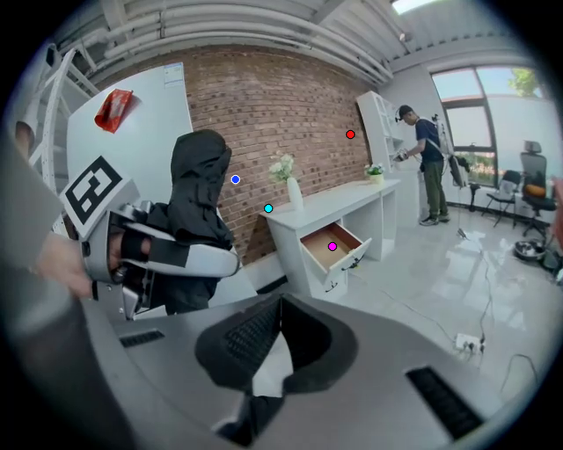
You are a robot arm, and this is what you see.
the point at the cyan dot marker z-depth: 1.118 m.
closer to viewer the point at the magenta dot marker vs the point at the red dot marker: The point at the magenta dot marker.
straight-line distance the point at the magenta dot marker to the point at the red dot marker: 1.593 m.
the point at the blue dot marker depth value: 0.957 m.
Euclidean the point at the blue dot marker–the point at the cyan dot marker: 0.355 m.
